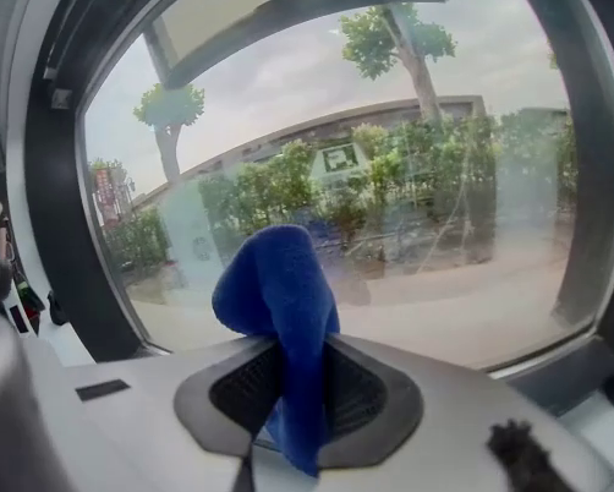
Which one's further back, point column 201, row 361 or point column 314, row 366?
point column 314, row 366

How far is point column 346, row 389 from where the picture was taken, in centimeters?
7.0

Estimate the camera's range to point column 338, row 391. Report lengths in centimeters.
7.6

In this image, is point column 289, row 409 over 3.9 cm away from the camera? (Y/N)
Y

